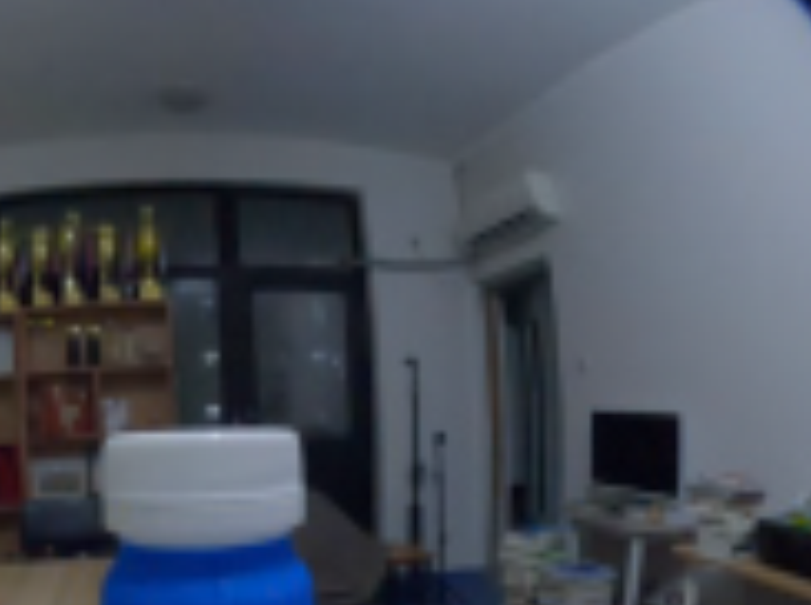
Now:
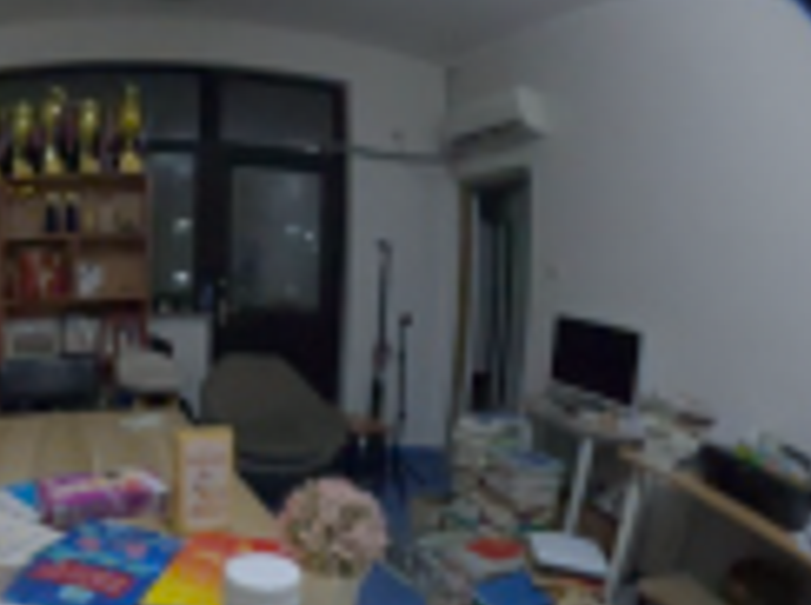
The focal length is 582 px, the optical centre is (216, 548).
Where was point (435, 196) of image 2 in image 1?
[457, 303]
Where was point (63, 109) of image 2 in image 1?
[79, 234]
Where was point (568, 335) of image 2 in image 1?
[604, 430]
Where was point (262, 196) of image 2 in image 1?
[286, 321]
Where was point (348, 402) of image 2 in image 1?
[387, 530]
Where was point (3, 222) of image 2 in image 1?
[24, 355]
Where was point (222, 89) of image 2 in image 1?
[238, 209]
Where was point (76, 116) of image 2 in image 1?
[94, 241]
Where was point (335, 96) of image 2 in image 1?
[350, 208]
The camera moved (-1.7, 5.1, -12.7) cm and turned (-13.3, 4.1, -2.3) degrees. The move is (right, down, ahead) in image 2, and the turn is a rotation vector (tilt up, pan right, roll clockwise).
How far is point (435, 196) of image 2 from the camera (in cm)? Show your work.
Match in image 1: (457, 303)
Lens distortion: too large to triangulate
Depth by eye ≈ 324.8 cm
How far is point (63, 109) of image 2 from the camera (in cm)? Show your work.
Match in image 1: (79, 234)
Lens distortion: too large to triangulate
Depth by eye ≈ 247.0 cm
